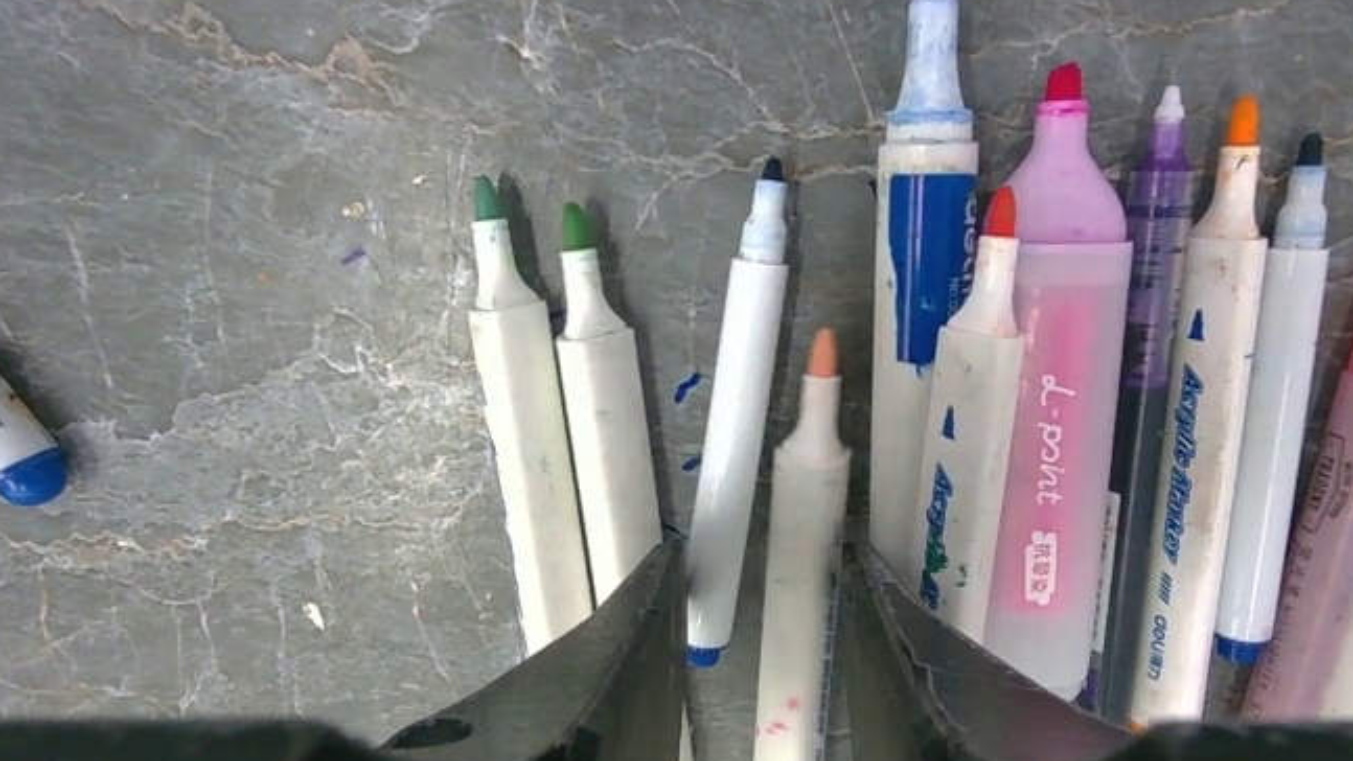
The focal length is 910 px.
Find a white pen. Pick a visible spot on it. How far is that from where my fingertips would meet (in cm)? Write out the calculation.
Where the fingertips would meet: at (765, 560), depth: about 15.0 cm
White pen: at (511, 320), depth: about 14.2 cm
Ahead = object depth - fingertip depth = 14.2 - 15.0 = -0.8 cm
Right of the fingertips: about -4.0 cm
Down from the fingertips: about -3.8 cm
Total distance = sqrt(ahead^2 + right^2 + down^2) = sqrt((-0.8)^2 + (-4.0)^2 + (-3.8)^2) = 5.6 cm
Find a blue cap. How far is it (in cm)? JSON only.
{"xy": [32, 481], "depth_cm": 15.1}
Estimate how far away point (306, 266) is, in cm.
14.8
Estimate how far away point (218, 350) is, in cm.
15.2
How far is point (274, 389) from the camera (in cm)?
15.4
